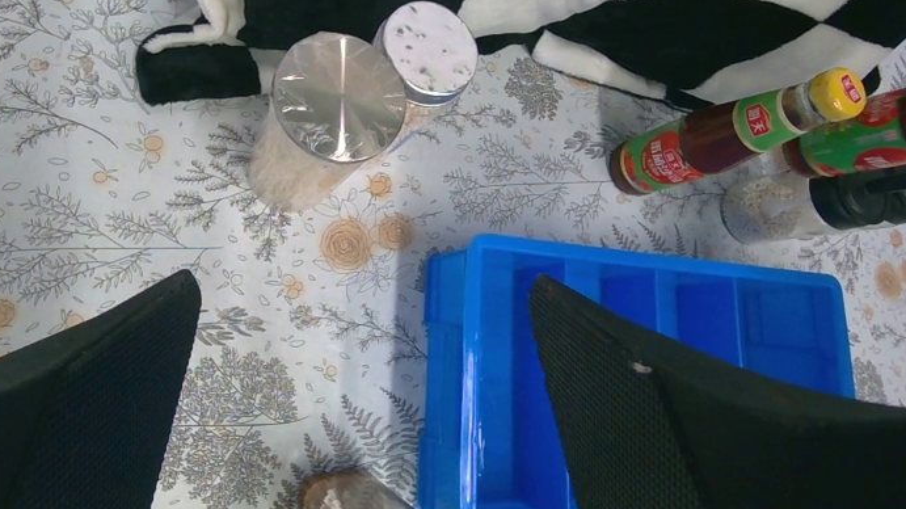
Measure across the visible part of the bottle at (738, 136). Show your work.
Real size ≈ 4.2 cm
Endpoints: (727, 104), (746, 158)
Apparent size = √((746 - 727)² + (158 - 104)²) = 57 px
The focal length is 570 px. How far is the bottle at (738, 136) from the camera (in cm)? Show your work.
Depth = focal length × real size / apparent size = 570 × 4.2 / 57 = 42.0 cm
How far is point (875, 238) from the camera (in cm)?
61.5
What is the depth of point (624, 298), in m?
0.454
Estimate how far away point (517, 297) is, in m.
0.456
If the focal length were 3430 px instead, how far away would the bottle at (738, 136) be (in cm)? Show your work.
Depth = focal length × real size / apparent size = 3430 × 4.2 / 57 = 252.7 cm
